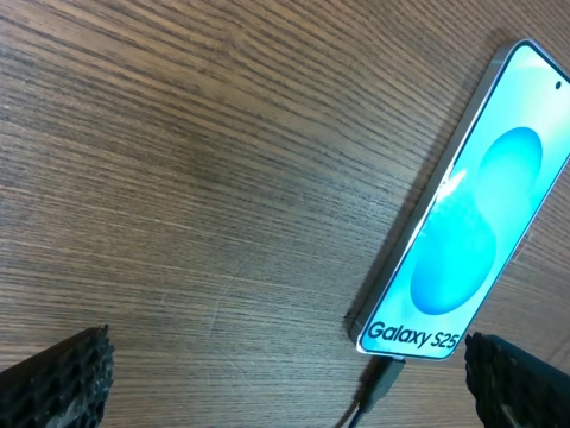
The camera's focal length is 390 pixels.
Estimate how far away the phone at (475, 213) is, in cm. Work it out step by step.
Physical size ≈ 14.5 cm
Endpoints: (400, 356), (555, 64)
Size in the image = √((555 − 400)² + (356 − 64)²) = 331 px
Depth = focal length × physical size / size in the image = 390 × 14.5 / 331 = 17.1 cm
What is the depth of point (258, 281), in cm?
14.5
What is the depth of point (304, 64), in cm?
12.1
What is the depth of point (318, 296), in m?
0.161
